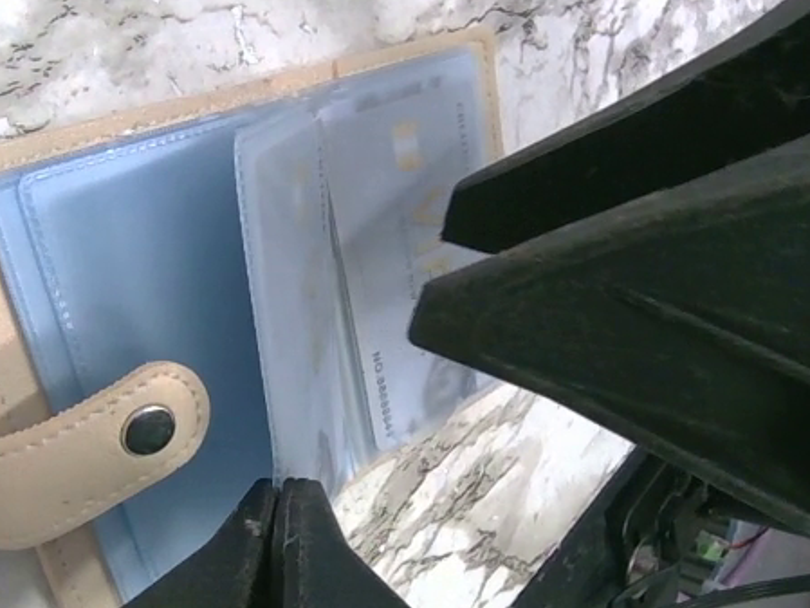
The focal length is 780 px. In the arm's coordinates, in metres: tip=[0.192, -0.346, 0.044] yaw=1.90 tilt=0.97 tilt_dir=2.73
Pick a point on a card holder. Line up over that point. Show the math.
Card holder: pixel (145, 244)
Spot straight below the gripper: (194, 464)
Gap right in the image ≈ -0.009 m
Gap up in the image ≈ 0.047 m
Image right, in the arm's axes = (cos(yaw), sin(yaw)) = (cos(1.90), sin(1.90)) = (-0.323, 0.946)
Image up, in the arm's axes = (-sin(yaw), cos(yaw)) = (-0.946, -0.323)
Move = gap right × image right + gap up × image up = -0.009 × (-0.323, 0.946) + 0.047 × (-0.946, -0.323) = (-0.042, -0.024) m
Target = tip + move = (0.192, -0.346) + (-0.042, -0.024) = (0.150, -0.370) m
Distance to move = √((-0.042)² + (-0.024)²) = 0.048 m
Lined up before the move (within 0.02 m)? 0.048 ≥ 0.02, so no
